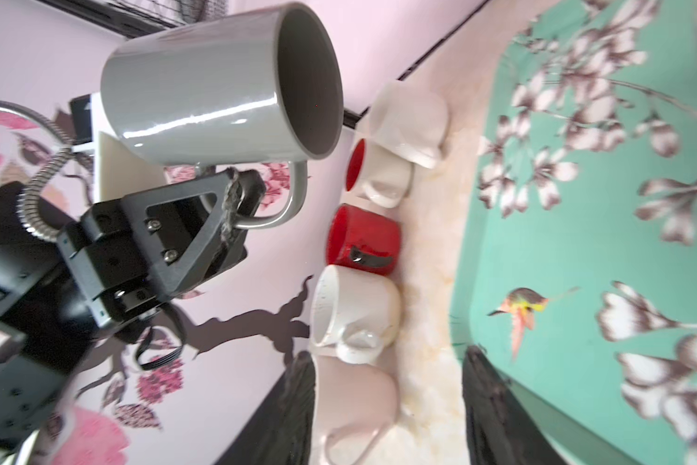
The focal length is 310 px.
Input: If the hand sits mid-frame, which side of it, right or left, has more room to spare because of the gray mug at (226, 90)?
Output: right
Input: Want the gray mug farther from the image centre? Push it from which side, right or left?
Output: right
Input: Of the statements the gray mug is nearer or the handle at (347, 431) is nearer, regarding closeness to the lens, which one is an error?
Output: the handle is nearer
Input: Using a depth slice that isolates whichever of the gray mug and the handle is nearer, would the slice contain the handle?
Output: no
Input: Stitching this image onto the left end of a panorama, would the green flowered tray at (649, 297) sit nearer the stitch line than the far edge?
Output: yes
